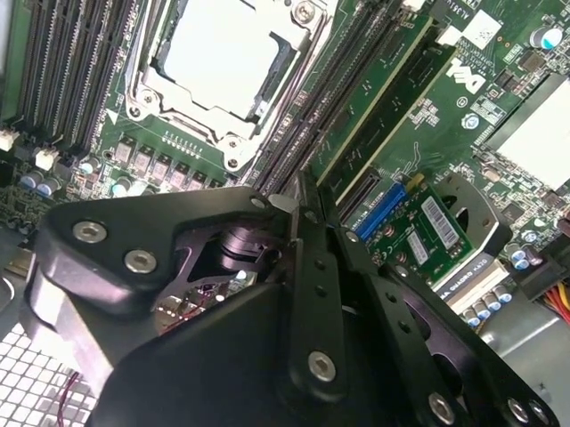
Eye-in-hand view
Q1. what is the distance from camera to the spot at pixel (510,49) minus the distance to the spot at pixel (188,266)
[1] 10.4 in [2] 2.3 in [3] 4.9 in [4] 1.1 in
A1. [2]

Q2. what is the distance from camera to the spot at pixel (289,162) minus the distance to the spot at pixel (245,248)
[1] 3.0 in [2] 9.3 in [3] 5.3 in
A2. [1]

Q3. what is the distance from camera to the spot at pixel (204,52) minus the distance to the spot at pixel (264,224)
[1] 2.6 in [2] 1.6 in [3] 0.5 in [4] 0.9 in
A3. [2]

Q4. how far is the spot at pixel (245,248) from the spot at pixel (289,162) in real life
[1] 7.0 in [2] 14.2 in [3] 28.8 in [4] 3.4 in
A4. [4]

Q5. what is distance of the spot at pixel (304,244) to the camera
[1] 7.4 in [2] 13.4 in [3] 4.1 in [4] 2.3 in
A5. [3]

